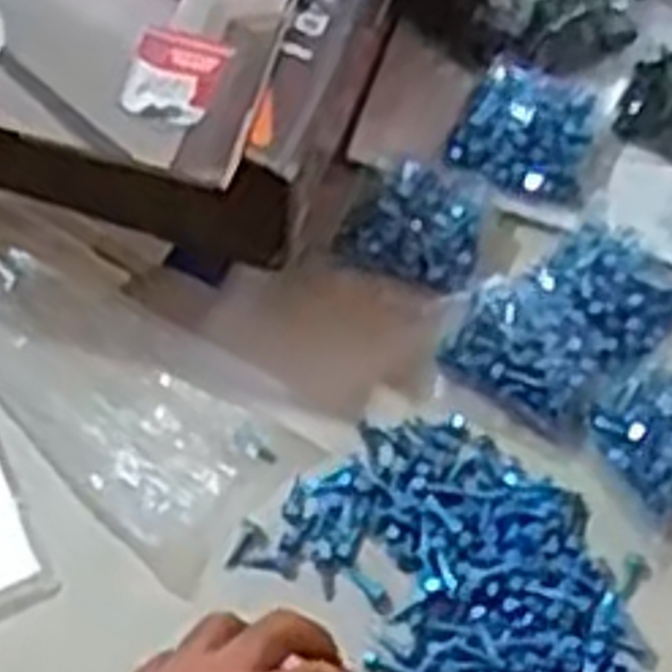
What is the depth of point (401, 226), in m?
0.71
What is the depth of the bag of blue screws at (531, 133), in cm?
73.8
